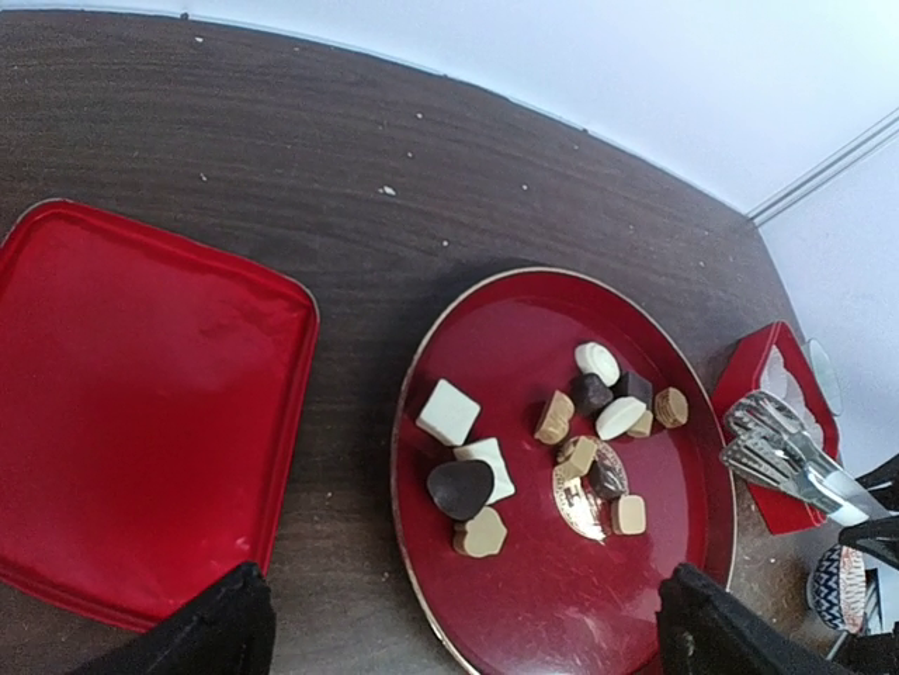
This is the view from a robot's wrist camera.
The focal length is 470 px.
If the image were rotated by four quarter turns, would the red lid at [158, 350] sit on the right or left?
Left.

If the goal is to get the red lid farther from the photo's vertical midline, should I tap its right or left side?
Right.

